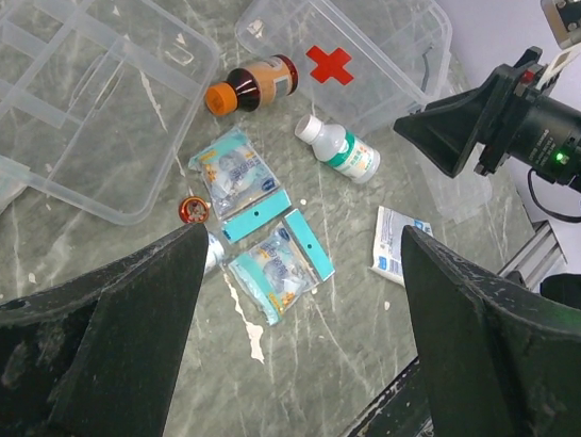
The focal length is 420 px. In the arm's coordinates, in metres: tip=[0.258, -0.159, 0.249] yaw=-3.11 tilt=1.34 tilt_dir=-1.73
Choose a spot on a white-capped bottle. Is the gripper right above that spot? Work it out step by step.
White-capped bottle: pixel (337, 148)
Going straight down, the gripper lands at: (138, 302)
Gap right in the image ~ 0.171 m
Gap up in the image ~ 0.174 m
Image right, in the arm's axes = (cos(yaw), sin(yaw)) = (cos(-3.11), sin(-3.11)) = (-1.000, -0.032)
Image up, in the arm's axes = (-sin(yaw), cos(yaw)) = (0.032, -1.000)
Move = gap right * image right + gap up * image up = 0.171 * (-1.000, -0.032) + 0.174 * (0.032, -1.000) = (-0.165, -0.179) m
New position = tip + move = (0.258, -0.159) + (-0.165, -0.179) = (0.093, -0.338) m
Length of the move = sqrt((-0.165)**2 + (-0.179)**2) = 0.243 m
Lined up (within 0.02 m)? 0.243 >= 0.02, so no
